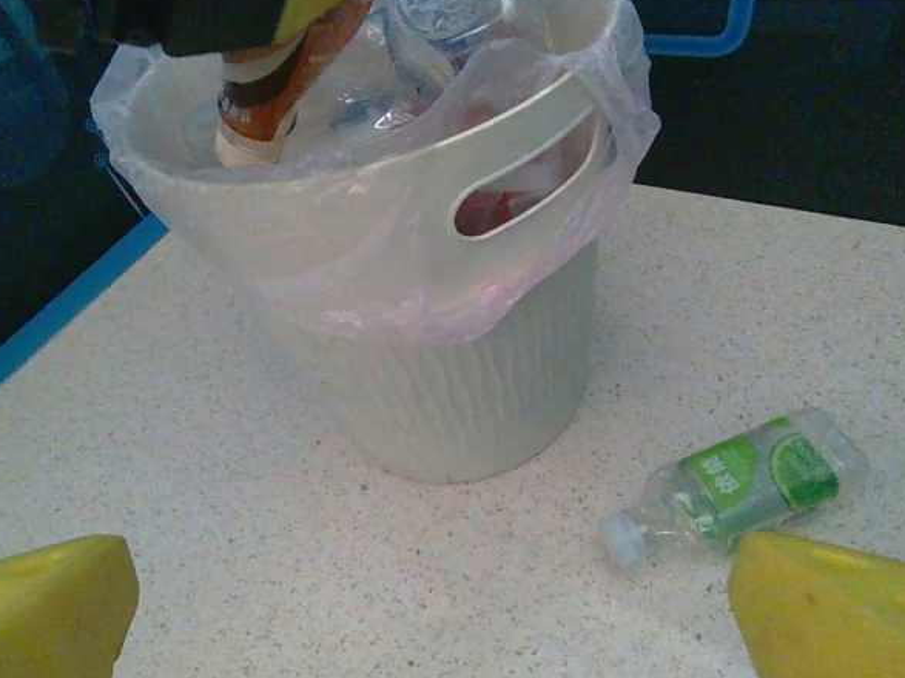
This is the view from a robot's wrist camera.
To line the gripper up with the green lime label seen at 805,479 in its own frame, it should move 22.8 centimeters to the right and 16.1 centimeters down.
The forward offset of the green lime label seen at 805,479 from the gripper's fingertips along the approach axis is 21.7 centimeters.
